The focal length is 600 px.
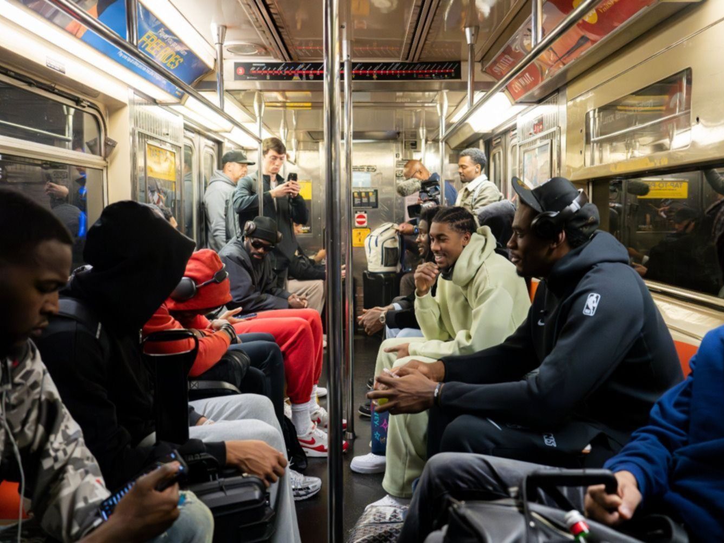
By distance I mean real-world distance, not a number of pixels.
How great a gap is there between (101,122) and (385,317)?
2.48 meters

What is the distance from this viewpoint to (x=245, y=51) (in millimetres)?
5967

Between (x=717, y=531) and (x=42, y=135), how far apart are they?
3.74m

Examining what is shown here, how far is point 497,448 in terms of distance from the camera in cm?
180

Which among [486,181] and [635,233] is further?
[486,181]

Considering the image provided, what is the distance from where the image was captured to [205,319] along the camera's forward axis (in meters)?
3.13

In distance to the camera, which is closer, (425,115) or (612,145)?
(612,145)

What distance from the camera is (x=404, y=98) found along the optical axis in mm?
6893

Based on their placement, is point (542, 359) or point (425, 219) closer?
point (542, 359)

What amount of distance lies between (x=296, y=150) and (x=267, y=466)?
6.87m

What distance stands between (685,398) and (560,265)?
610mm

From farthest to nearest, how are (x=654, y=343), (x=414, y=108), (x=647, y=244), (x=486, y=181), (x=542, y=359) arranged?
(x=414, y=108), (x=486, y=181), (x=647, y=244), (x=542, y=359), (x=654, y=343)

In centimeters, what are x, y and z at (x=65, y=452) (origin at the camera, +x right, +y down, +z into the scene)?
(-59, 36, 120)

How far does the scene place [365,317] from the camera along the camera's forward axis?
169 inches

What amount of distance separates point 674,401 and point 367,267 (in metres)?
6.39

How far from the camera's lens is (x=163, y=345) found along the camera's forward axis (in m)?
2.28

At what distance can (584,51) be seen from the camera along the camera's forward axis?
388 cm

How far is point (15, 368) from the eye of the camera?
1.13 metres

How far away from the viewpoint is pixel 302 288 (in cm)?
610

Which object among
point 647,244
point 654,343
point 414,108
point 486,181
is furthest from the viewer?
point 414,108

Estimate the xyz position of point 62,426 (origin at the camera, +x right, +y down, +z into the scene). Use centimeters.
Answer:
(-61, 31, 121)

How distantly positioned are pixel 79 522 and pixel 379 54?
18.7 ft

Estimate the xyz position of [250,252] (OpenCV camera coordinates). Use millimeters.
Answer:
(-825, -139, 4439)
